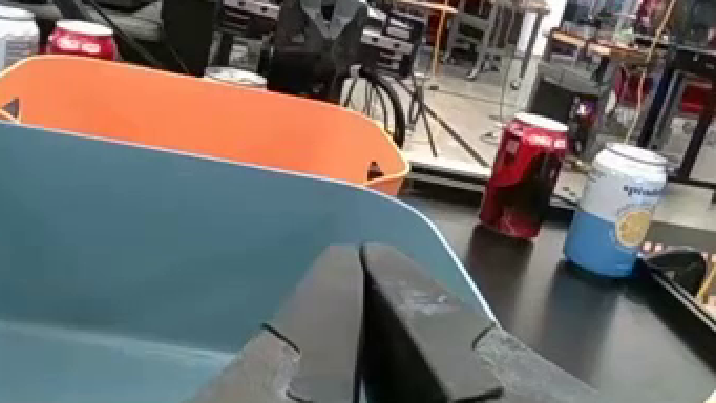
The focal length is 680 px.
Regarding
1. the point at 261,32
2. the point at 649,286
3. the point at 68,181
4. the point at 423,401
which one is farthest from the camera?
the point at 649,286

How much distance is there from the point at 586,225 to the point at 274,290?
38.6cm

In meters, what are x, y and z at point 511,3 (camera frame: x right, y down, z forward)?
(1.105, -1.451, 5.003)

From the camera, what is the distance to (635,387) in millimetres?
497

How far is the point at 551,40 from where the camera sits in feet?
16.875

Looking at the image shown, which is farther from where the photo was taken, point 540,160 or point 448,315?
point 540,160

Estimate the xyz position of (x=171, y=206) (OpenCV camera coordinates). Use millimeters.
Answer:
(-107, 3, 380)

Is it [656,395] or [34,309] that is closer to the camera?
[34,309]

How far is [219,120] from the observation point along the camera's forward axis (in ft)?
1.842

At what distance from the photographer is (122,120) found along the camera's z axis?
549 mm

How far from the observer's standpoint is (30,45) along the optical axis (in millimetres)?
678

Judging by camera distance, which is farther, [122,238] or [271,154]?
[271,154]

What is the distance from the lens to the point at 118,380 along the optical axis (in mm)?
351

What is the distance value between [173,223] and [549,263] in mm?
422

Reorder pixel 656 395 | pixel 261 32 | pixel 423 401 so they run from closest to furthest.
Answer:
pixel 423 401 < pixel 656 395 < pixel 261 32

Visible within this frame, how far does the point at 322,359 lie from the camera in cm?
6.8

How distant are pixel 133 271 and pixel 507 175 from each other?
448mm

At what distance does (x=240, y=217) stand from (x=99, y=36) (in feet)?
1.141

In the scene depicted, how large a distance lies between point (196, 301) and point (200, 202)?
0.061m

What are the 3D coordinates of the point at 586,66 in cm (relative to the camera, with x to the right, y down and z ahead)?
(169.0, -101.7, 520.1)

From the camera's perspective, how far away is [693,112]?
4.995 meters

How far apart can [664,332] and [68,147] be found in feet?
1.634

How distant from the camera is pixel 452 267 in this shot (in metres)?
0.334
